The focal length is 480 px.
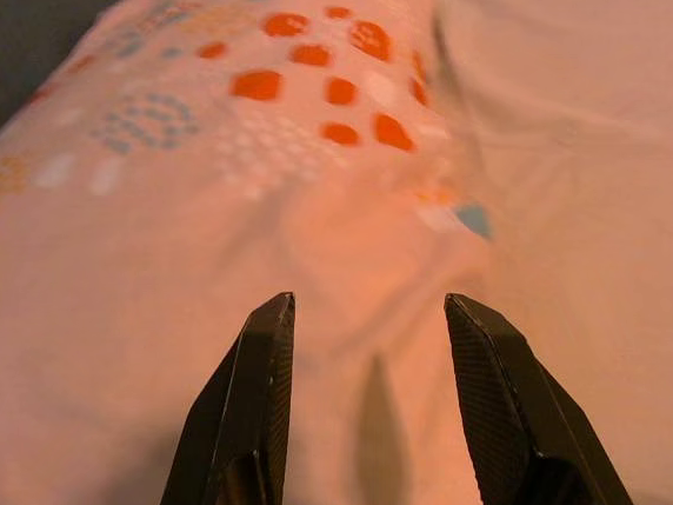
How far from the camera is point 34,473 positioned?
170 millimetres

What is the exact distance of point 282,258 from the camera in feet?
0.651

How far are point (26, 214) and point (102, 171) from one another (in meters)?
0.043

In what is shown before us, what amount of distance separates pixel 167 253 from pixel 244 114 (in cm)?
9.1

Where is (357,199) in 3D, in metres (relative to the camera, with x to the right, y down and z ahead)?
(0.010, -0.024, 0.224)

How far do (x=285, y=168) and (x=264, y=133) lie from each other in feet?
0.095

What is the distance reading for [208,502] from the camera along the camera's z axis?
63mm

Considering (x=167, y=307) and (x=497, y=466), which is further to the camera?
(x=167, y=307)

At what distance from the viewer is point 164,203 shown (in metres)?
0.223

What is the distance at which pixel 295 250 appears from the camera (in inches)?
7.90

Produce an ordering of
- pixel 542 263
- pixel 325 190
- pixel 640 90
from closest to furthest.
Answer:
pixel 325 190 → pixel 542 263 → pixel 640 90

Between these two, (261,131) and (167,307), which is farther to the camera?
(261,131)

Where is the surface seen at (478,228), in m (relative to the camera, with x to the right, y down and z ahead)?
(0.068, -0.011, 0.231)

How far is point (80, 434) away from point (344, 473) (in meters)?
0.095

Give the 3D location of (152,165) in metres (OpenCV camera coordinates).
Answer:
(-0.092, -0.043, 0.239)

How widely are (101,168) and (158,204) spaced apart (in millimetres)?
49

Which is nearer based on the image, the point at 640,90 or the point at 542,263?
the point at 542,263

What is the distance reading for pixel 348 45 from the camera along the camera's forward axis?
307 millimetres

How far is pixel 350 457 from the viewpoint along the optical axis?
164mm

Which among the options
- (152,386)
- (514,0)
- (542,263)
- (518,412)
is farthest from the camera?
(514,0)

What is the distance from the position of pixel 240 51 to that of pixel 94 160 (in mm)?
114

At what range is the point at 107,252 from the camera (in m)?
0.211

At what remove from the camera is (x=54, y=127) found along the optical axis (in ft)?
0.940
